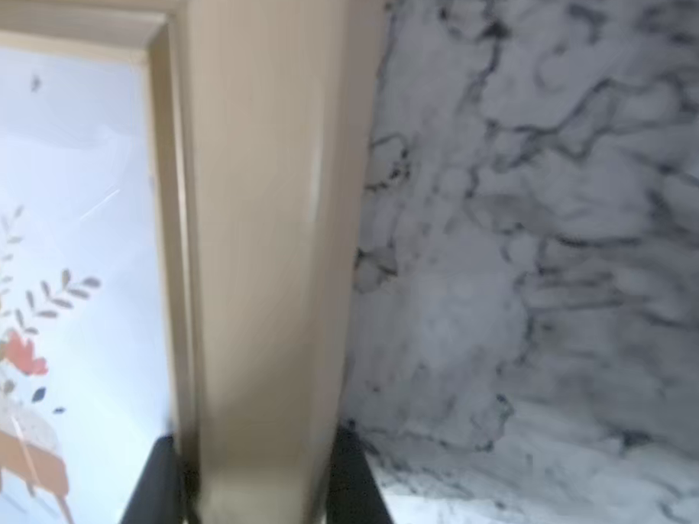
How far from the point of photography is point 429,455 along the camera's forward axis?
0.306 ft

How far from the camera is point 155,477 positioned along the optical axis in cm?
8.0

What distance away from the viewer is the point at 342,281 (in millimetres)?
68

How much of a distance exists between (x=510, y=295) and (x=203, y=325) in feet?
0.133

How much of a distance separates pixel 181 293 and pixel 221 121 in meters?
0.025

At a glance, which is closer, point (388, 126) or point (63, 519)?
point (388, 126)

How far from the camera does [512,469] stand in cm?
9.0

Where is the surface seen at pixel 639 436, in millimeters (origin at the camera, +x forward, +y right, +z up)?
(81, 37, -21)

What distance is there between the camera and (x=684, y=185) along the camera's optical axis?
0.060 m

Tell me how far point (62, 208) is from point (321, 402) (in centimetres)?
4.8

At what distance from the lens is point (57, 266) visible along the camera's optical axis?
8.1 centimetres

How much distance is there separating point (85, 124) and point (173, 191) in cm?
1.8

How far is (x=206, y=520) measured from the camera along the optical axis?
93 mm

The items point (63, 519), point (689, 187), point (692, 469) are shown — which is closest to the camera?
point (689, 187)

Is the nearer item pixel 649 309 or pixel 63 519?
pixel 649 309

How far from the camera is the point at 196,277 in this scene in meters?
0.066

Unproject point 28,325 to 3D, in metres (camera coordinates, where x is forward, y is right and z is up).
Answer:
(0.092, -0.062, -0.012)

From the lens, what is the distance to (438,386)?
84mm

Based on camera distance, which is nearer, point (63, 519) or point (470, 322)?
point (470, 322)

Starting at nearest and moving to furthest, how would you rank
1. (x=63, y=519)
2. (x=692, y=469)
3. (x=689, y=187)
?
(x=689, y=187)
(x=692, y=469)
(x=63, y=519)

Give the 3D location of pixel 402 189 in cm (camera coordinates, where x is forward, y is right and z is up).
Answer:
(6.7, 0.6, 0.9)
